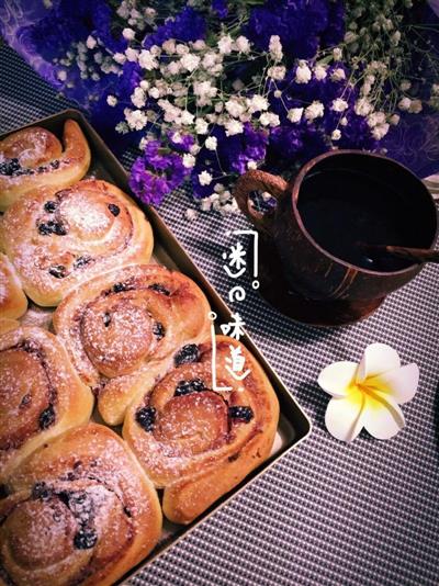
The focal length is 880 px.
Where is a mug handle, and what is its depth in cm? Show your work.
Location: (259, 186)
Endpoints: (258, 170), (260, 230)
Apparent size = √((260 − 258)² + (230 − 170)²) = 60 px
Physical size ≈ 3.5 cm
Distance from the camera = focal length × physical size / apparent size = 880 × 3.5 / 60 = 51.3 cm
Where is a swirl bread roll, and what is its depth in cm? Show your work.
Location: (202, 428)
Endpoints: (165, 514), (246, 349)
Apparent size = √((246 − 165)² + (514 − 349)²) = 184 px
Physical size ≈ 10.5 cm
Distance from the camera = focal length × physical size / apparent size = 880 × 10.5 / 184 = 50.2 cm
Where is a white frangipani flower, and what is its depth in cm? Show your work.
Location: (368, 393)
Endpoints: (327, 428), (414, 363)
Apparent size = √((414 − 327)² + (428 − 363)²) = 109 px
Physical size ≈ 6.8 cm
Distance from the camera = focal length × physical size / apparent size = 880 × 6.8 / 109 = 54.9 cm
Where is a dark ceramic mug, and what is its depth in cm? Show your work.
Location: (322, 265)
Endpoints: (262, 271), (429, 196)
Apparent size = √((429 − 262)² + (271 − 196)²) = 183 px
Physical size ≈ 10.6 cm
Distance from the camera = focal length × physical size / apparent size = 880 × 10.6 / 183 = 51.0 cm
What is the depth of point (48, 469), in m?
0.49
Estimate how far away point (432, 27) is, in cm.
53.5
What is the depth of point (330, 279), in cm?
49.7
